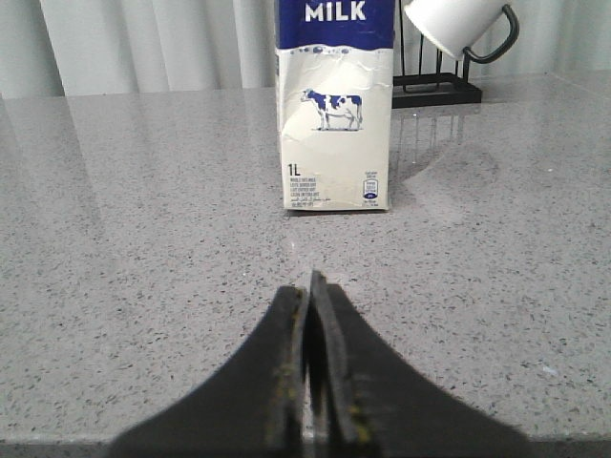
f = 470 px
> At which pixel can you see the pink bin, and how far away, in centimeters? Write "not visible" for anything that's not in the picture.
not visible
